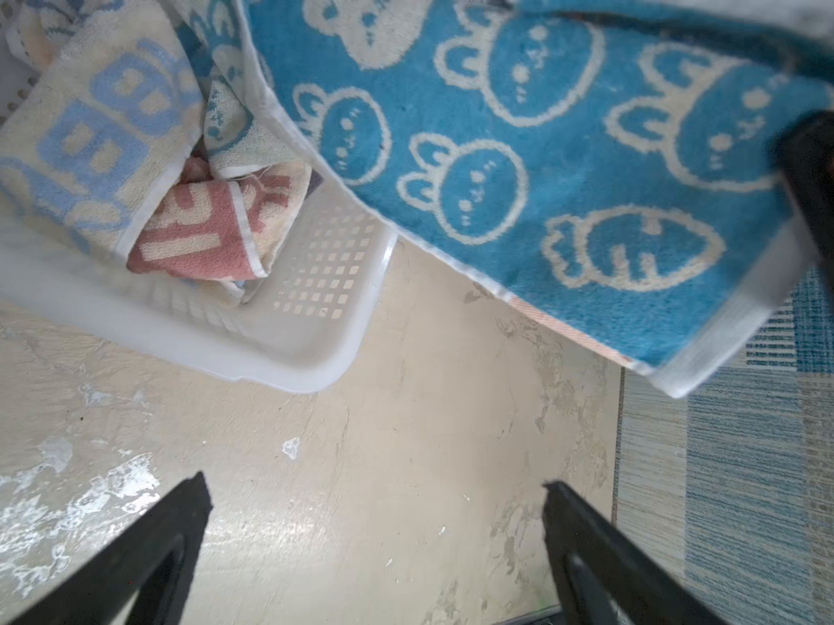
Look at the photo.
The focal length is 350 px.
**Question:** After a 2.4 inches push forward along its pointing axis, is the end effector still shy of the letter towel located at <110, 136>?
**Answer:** yes

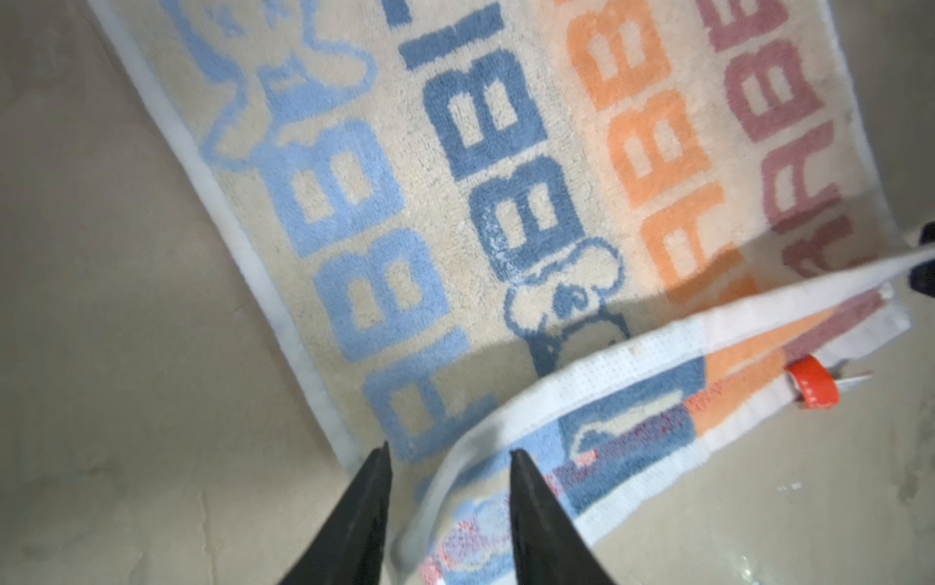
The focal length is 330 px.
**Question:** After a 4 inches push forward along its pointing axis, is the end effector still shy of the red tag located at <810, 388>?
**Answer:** no

